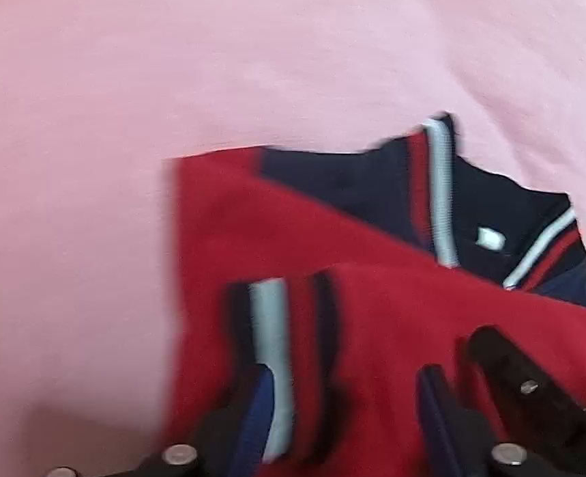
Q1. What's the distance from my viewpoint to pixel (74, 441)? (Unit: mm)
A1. 149 mm

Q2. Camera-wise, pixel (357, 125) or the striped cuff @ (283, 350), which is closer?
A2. The striped cuff @ (283, 350)

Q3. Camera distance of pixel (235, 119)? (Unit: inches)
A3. 8.6 in

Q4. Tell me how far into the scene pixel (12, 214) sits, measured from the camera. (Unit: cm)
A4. 17.0 cm

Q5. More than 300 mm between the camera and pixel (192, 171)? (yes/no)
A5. No

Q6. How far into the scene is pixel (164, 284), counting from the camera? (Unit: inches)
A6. 7.1 in

